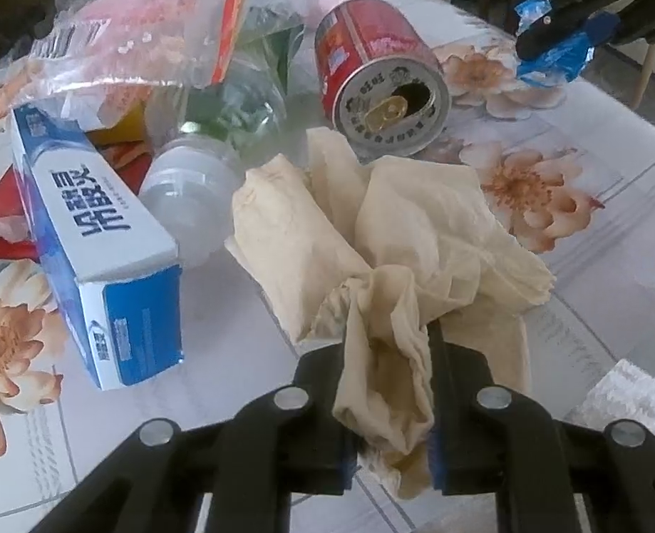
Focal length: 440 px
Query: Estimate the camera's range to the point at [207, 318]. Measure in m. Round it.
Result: It's roughly 0.17m from the lens.
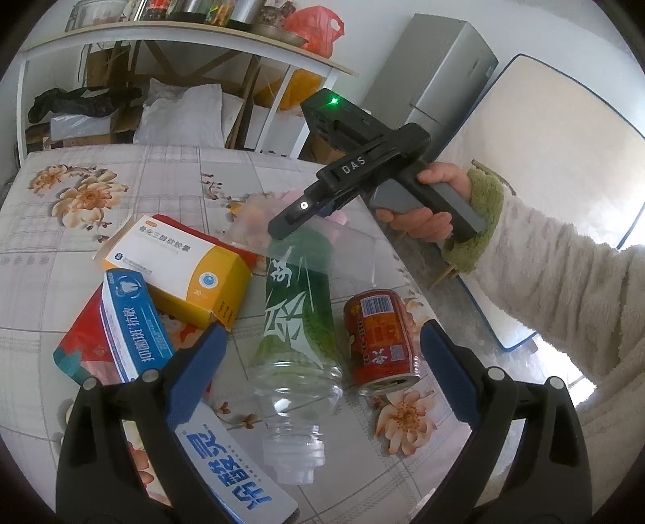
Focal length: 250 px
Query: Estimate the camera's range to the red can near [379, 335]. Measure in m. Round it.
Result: It's roughly 0.21m from the lens.
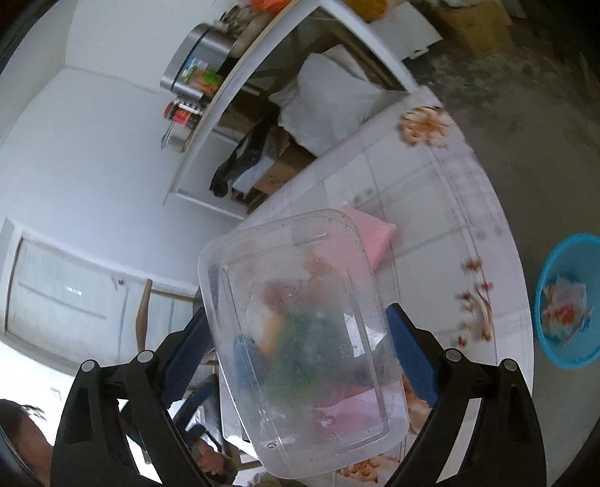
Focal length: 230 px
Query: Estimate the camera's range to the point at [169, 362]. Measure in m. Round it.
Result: It's roughly 0.07m from the lens.
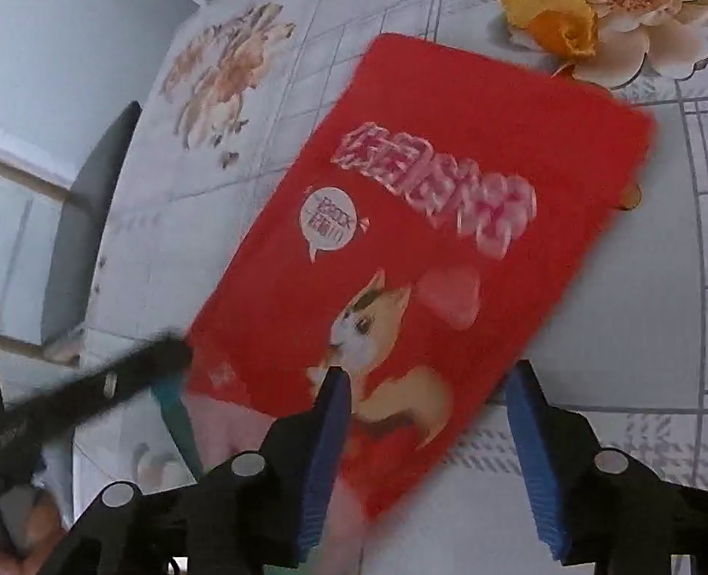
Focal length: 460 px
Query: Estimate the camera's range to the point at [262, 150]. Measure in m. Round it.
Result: It's roughly 0.24m from the lens.
